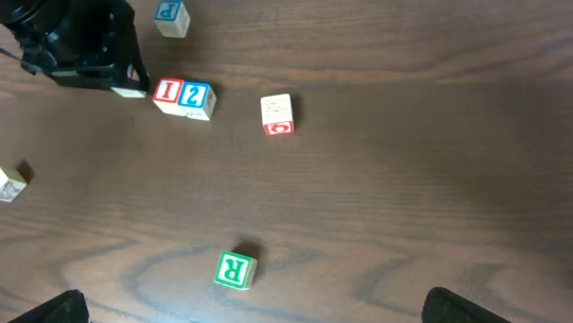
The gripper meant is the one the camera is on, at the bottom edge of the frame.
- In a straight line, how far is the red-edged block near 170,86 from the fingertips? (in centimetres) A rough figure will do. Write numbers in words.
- thirty-three centimetres
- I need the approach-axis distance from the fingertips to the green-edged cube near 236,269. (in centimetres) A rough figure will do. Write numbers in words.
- eighteen centimetres
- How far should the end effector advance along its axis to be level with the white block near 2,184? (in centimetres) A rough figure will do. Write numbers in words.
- twenty-eight centimetres
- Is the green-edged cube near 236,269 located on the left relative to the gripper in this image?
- yes
